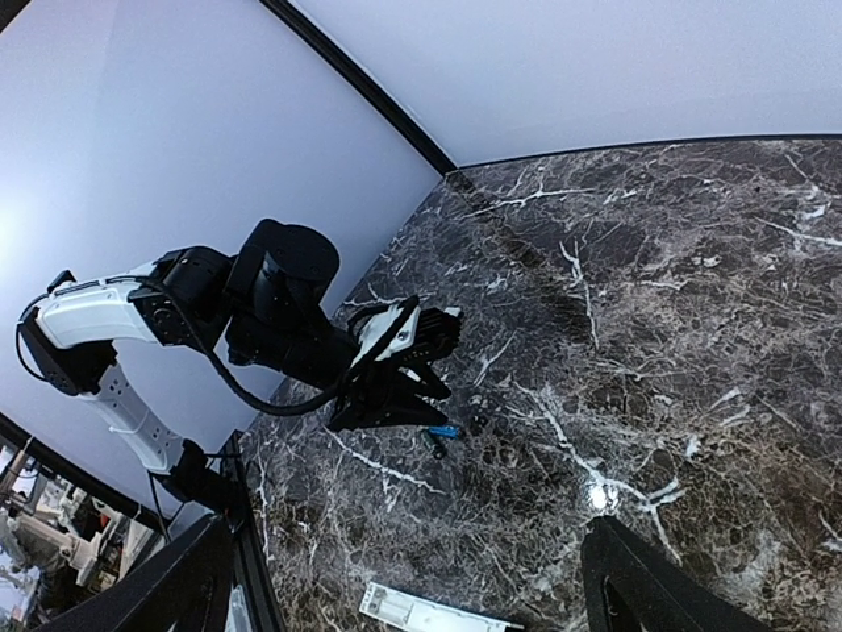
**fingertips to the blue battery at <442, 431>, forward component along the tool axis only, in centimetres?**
Close to 28.0 centimetres.

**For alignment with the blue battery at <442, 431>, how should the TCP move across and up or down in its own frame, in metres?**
The gripper should go 0.032 metres right and 0.200 metres down.

